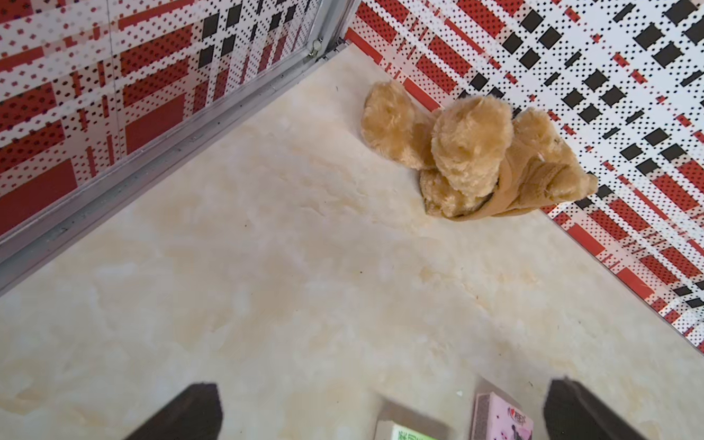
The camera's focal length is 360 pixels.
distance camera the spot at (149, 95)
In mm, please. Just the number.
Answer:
325
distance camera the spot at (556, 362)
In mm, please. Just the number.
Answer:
414
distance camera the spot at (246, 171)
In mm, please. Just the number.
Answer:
353
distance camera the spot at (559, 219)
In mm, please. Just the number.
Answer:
585
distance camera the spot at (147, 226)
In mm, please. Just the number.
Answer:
296
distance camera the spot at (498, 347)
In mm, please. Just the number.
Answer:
388
